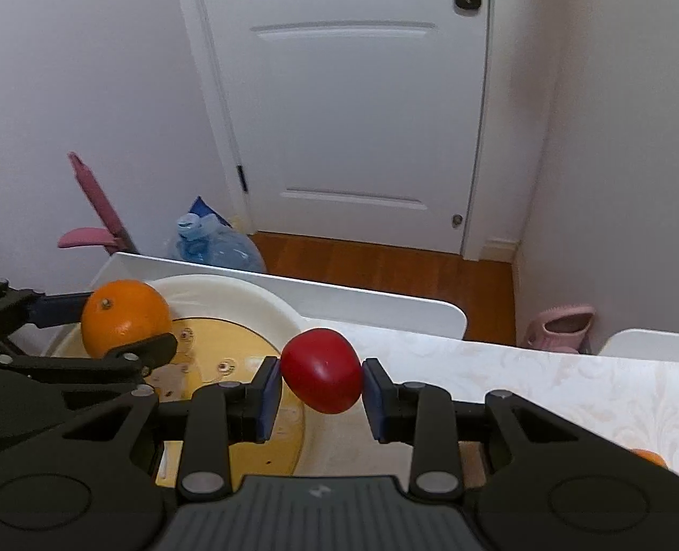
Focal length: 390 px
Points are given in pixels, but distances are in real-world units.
**Question:** Report the point-to-point distance between the point at column 207, row 96 and the point at column 301, row 525. Answer in a sentence.
**Answer:** It's about 127.5 centimeters.

**Question:** In three-dimensional space, how far apart are the point at column 480, row 318 and the point at column 164, row 232? Answer in a sentence.
**Answer:** My estimate is 99.3 centimeters.

**Question:** Please compare the point at column 219, row 170 and the point at column 207, row 96 and say which is nearer to the camera. Answer in a sentence.
**Answer:** The nearer one is the point at column 207, row 96.

**Question:** Depth of the point at column 454, row 343 from the viewer? Tell me briefly.
**Answer:** Approximately 25.8 centimeters.

**Question:** what depth is the point at column 301, row 525 at
Answer in a sentence.
**Answer:** The point at column 301, row 525 sits about 4.8 centimeters away.

**Question:** Straight-line distance, the point at column 219, row 170 to the point at column 361, row 160? Tell me briefly.
**Answer:** Looks like 49.2 centimeters.

**Question:** The point at column 361, row 160 is how far from the camera? Answer in a sentence.
**Answer:** That's 118.4 centimeters.

